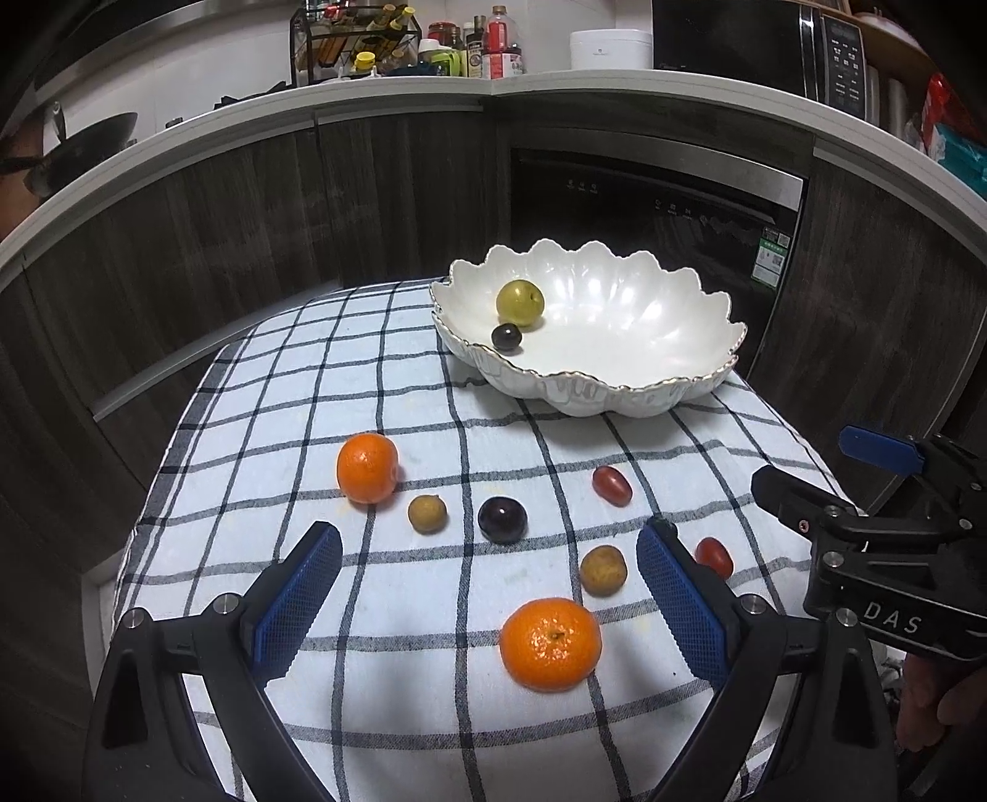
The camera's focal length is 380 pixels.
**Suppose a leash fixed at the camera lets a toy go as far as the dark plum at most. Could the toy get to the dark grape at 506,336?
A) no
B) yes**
A

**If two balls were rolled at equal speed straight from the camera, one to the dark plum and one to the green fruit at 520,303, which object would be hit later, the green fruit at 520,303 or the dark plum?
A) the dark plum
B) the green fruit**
B

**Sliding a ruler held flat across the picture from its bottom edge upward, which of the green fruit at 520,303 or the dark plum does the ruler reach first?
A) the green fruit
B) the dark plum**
B

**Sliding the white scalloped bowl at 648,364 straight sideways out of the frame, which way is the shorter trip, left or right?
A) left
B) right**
B

